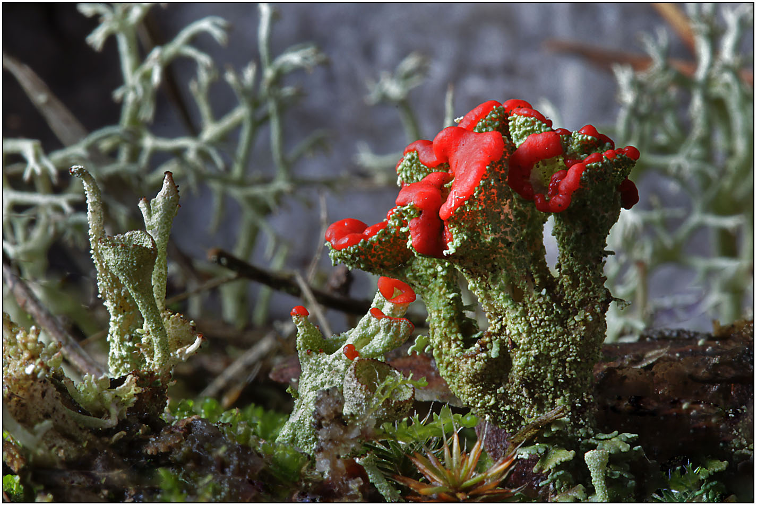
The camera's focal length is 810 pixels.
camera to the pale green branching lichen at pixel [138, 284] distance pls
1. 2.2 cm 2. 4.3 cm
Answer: 2. 4.3 cm
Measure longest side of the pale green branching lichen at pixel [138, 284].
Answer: 1.2 cm
